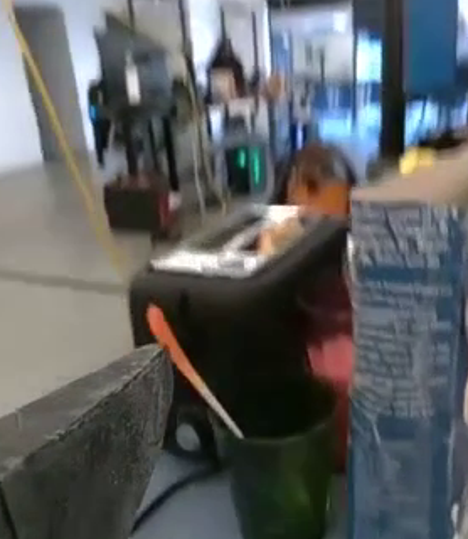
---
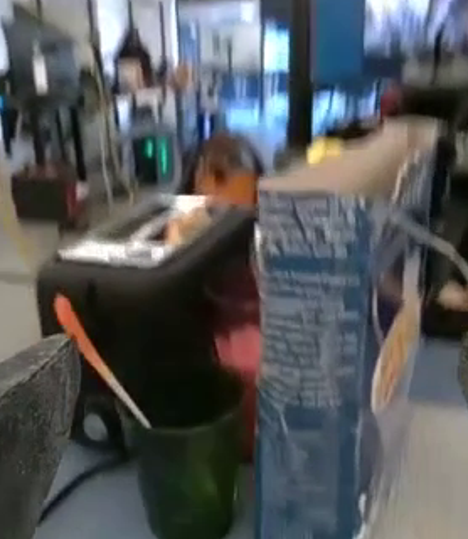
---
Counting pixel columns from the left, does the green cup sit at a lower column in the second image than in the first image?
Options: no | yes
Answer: yes
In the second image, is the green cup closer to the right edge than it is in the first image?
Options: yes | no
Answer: no
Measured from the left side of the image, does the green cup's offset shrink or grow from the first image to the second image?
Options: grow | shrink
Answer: shrink
